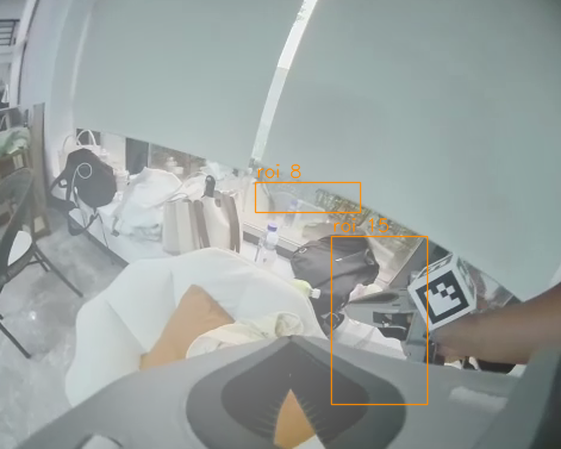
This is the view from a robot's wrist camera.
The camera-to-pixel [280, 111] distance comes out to 23in.
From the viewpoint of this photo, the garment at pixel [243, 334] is 16in away.
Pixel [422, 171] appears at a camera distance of 20in.
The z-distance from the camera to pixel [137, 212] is 25in.
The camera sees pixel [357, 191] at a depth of 24in.
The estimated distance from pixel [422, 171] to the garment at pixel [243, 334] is 29in.
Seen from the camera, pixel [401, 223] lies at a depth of 23in.
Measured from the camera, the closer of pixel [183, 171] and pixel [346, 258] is pixel [346, 258].
